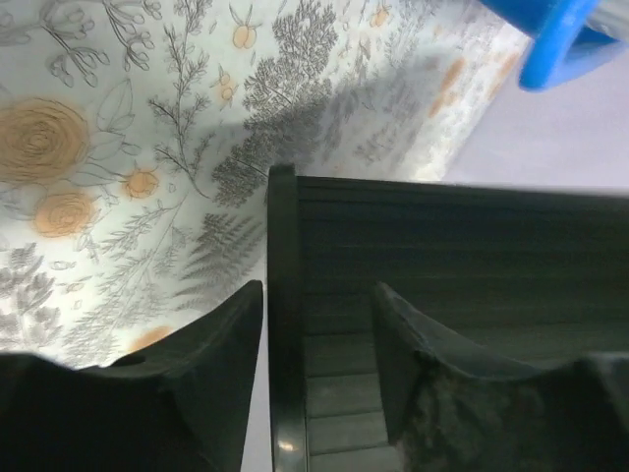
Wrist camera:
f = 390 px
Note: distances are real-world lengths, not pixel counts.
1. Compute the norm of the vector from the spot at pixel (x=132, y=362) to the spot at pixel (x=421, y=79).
377mm
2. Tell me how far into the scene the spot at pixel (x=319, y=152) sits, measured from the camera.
325mm
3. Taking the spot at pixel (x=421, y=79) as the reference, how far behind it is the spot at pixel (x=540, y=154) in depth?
235mm
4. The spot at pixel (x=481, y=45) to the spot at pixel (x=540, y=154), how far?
262mm
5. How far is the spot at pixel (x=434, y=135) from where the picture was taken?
524mm
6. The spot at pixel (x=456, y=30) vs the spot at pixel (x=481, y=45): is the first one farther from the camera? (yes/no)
No
